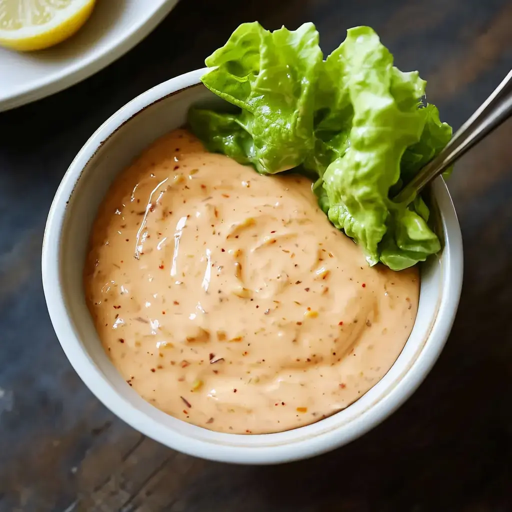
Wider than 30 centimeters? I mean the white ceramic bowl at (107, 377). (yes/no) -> No
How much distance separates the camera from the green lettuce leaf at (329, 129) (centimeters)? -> 24.3
